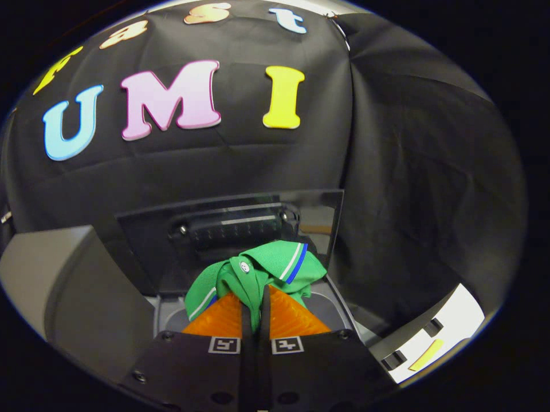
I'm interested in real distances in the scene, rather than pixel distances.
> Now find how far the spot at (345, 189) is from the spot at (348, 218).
approximately 17.2 centimeters
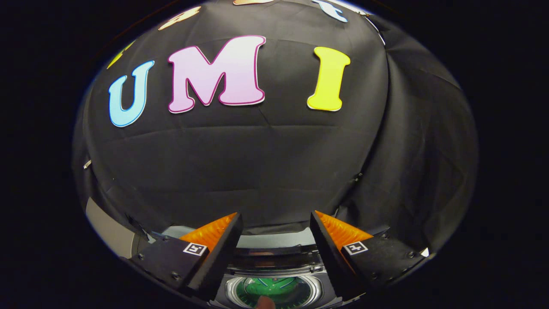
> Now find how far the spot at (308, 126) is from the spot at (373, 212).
approximately 68.6 centimeters
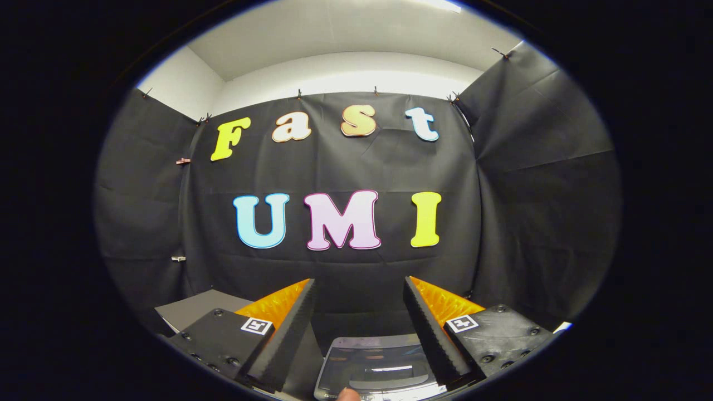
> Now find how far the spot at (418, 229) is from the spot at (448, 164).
approximately 43.0 centimeters
